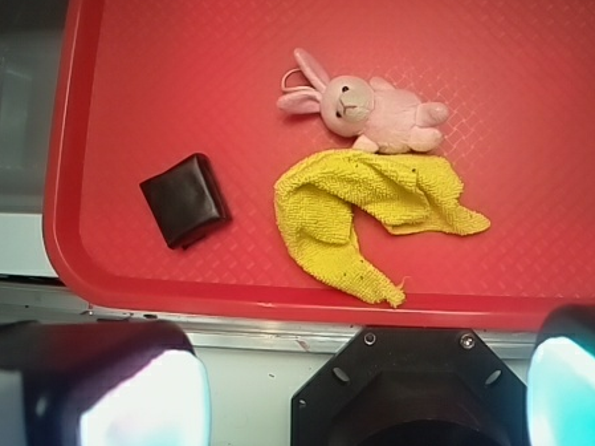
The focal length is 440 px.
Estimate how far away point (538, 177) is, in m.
0.282
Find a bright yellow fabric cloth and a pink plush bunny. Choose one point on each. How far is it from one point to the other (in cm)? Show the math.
Bright yellow fabric cloth: pixel (410, 191), depth ≈ 25.9 cm
Pink plush bunny: pixel (390, 118), depth ≈ 25.6 cm
Offset across the image ≈ 4.4 cm
Depth offset = 25.9 − 25.6 = 0.3 cm
Distance = √(offset across the image² + depth offset²) = √(4.4² + 0.3²) = 4.4 cm
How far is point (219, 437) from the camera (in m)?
0.277
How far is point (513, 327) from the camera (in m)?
0.260
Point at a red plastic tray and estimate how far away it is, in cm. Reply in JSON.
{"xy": [530, 31], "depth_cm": 29.4}
